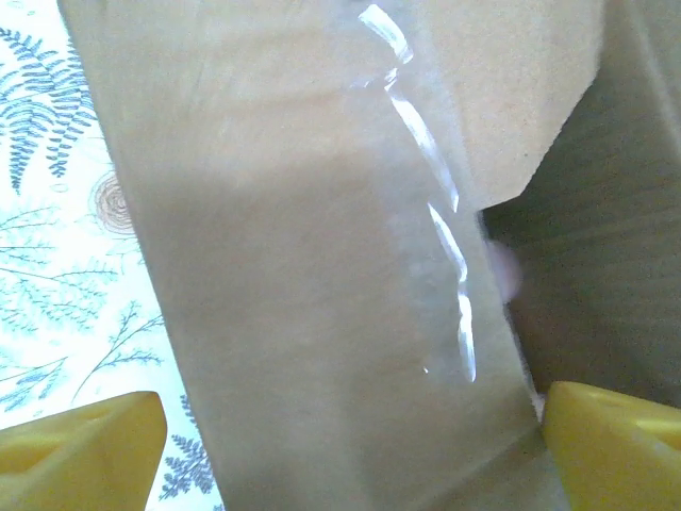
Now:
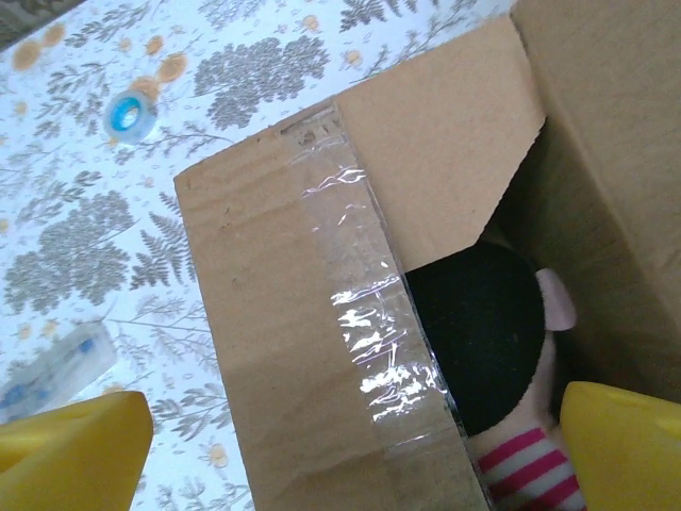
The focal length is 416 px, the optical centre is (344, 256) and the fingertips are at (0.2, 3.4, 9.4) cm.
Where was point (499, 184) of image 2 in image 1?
[553, 126]
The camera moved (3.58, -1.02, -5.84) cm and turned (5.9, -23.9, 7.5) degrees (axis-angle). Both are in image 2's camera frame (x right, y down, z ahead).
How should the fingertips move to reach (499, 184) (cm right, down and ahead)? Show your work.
Same point in image 1: (553, 126)
Lens distortion: small
Corrected for the turn = (553, 126) rotated by (-5.9, 23.9, -7.5) degrees = (806, 84)
Shift in x = 806 - 499 = 307 px
Pixels from centre = 806 - 344 = 462 px
Depth = (focal length * move right - pixels from centre * move ahead) / shift = (416 * 3.58 - 462 * (-5.84)) / 307 = (1489.28 - (-2698.08)) / 307 = 4187.36 / 307 = 13.6 cm
Right of the camera = (x - centre x) * depth / focal length = (499 - 344) * 13.6 / 416 = 5.1 cm
Down from the camera = (y - centre y) * depth / focal length = (184 - 256) * 13.6 / 416 = -2.4 cm
From the fingertips = (right, down, depth) - fingertips = (5.1, -2.4, 13.6) - (0.2, 3.4, 9.4) = (4.9, -5.8, 4.2) cm
If I closed now, would that point be between the fingertips? no
